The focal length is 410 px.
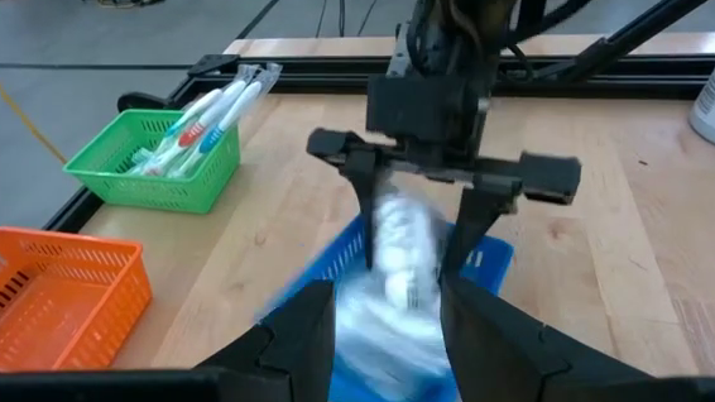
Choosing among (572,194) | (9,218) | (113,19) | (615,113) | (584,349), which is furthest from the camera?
(113,19)

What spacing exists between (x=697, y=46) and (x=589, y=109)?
19.3 centimetres

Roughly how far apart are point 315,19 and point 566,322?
3.035 metres

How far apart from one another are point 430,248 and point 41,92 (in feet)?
10.608

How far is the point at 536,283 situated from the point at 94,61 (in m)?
3.408

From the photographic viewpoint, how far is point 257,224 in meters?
0.393

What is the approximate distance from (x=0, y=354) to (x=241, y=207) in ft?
0.742

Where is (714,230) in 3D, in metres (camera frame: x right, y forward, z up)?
(0.292, 0.338, -0.025)

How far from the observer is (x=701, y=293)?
299 mm

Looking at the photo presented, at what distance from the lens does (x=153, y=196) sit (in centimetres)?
40.0

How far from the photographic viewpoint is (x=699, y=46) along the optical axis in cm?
52.7

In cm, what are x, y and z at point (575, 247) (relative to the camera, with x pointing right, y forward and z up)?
(18.0, 34.0, -3.8)

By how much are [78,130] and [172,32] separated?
1.265 metres

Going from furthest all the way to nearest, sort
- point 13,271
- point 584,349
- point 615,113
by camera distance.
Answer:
point 615,113 → point 13,271 → point 584,349

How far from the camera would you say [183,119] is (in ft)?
1.373

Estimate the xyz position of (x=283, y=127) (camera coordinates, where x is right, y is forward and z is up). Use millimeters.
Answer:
(-93, 512, 92)

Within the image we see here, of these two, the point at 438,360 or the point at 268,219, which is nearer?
the point at 438,360

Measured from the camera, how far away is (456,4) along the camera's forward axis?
0.220 m

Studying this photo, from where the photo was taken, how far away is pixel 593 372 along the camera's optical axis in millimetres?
59

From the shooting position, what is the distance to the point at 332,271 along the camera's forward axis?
285 millimetres

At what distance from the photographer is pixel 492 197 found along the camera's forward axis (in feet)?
0.789

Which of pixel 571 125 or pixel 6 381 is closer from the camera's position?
pixel 6 381

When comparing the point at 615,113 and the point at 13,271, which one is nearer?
the point at 13,271
